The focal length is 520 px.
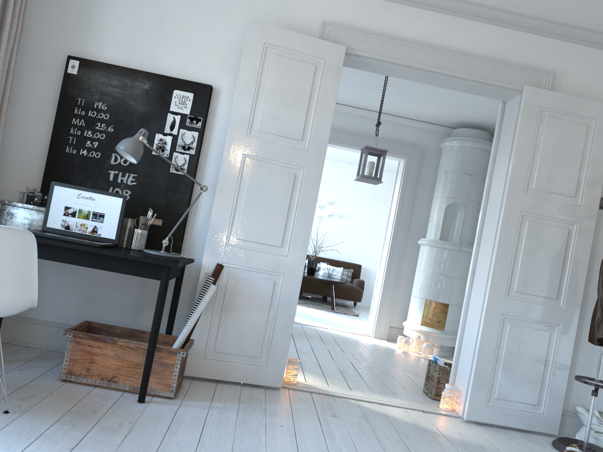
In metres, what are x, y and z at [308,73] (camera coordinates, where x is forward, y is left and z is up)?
(3.46, -0.05, 1.07)

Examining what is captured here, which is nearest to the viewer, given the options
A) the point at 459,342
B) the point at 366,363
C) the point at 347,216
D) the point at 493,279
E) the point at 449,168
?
the point at 493,279

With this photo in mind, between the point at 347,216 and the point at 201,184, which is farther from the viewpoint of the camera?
the point at 347,216

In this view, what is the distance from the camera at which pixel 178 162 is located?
3.44m

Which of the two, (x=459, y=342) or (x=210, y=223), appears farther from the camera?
(x=459, y=342)

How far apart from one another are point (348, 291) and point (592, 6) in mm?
6883

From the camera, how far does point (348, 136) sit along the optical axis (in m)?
6.59

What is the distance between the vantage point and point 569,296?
11.8ft

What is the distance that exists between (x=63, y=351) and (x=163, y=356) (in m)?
0.95

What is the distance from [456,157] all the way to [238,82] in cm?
366

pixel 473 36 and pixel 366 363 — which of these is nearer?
pixel 473 36

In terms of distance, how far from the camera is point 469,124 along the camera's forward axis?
20.9 ft

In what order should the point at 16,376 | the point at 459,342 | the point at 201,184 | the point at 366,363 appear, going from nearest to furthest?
the point at 16,376 < the point at 201,184 < the point at 459,342 < the point at 366,363

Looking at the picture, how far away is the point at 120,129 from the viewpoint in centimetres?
342

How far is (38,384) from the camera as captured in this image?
108 inches

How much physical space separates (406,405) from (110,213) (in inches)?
92.9

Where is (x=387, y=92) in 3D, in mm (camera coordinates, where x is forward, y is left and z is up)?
(5761, -945, 1577)

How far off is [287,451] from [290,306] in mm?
1130

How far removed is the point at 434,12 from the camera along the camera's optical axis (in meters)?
3.63

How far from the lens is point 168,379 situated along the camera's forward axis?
289 cm

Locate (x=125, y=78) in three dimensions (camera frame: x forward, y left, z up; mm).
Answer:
(3421, 1152, 1029)

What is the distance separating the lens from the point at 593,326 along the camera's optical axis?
132 inches

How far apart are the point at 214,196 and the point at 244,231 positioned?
1.14 feet
